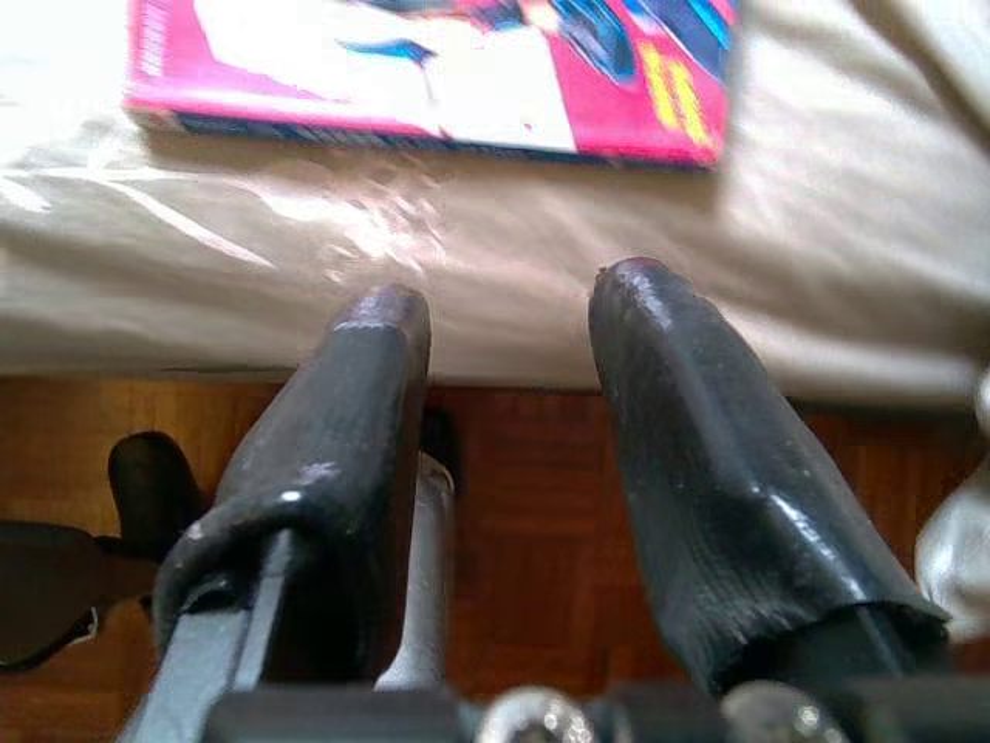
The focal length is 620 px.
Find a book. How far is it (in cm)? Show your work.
Location: (610, 81)
Opposite edges: (127, 83), (723, 83)
Size in the image = 723 − 127 = 596 px
Physical size ≈ 21.0 cm
Distance from the camera = focal length × physical size ÷ size in the image = 620 × 21.0 ÷ 596 = 21.8 cm
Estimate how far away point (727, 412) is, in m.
0.061
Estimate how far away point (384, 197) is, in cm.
22.5
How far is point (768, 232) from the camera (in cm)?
22.8
